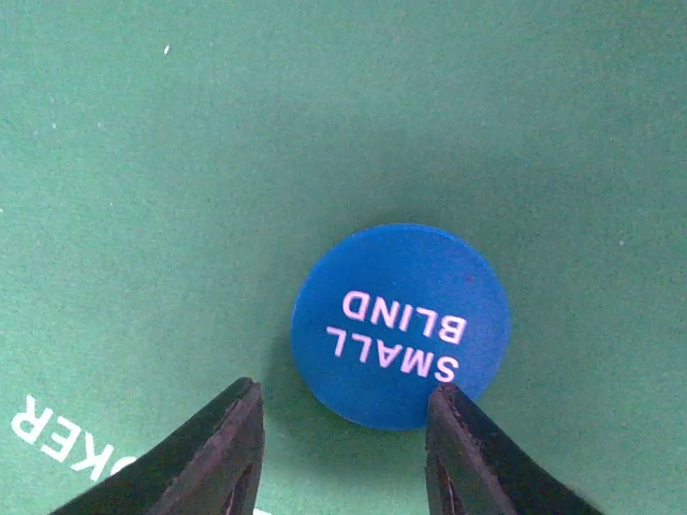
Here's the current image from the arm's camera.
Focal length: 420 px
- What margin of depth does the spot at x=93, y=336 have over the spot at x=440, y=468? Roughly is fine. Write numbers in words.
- two centimetres
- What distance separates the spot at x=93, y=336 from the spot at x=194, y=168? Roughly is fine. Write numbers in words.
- five centimetres
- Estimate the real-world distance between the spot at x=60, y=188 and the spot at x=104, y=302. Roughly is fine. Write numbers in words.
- three centimetres
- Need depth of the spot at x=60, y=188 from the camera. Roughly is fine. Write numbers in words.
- ten centimetres
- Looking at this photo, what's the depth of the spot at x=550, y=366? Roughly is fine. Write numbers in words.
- ten centimetres
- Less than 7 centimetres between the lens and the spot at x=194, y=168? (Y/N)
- N
